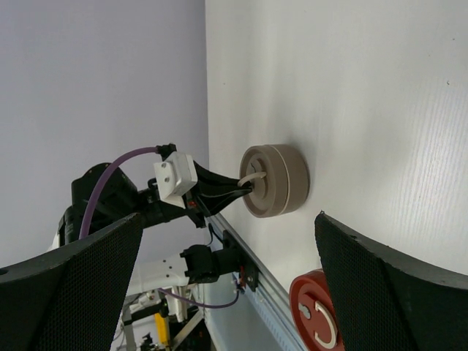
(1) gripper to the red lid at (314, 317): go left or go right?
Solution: Right, no doubt.
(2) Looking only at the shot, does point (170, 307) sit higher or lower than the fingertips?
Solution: Point (170, 307) is lower in the shot.
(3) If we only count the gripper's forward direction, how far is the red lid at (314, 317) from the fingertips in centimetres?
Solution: 1.6cm from the fingertips.
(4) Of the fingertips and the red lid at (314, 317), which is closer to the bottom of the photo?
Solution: The red lid at (314, 317) is closer to the bottom edge than the fingertips.
